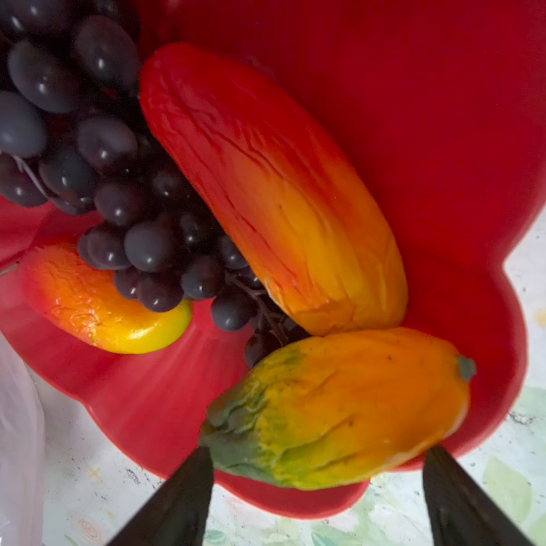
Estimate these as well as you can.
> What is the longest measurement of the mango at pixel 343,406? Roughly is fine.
9 centimetres.
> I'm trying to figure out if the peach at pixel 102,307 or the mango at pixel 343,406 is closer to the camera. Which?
The mango.
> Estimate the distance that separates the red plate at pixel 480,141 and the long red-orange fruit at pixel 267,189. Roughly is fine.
6 centimetres.
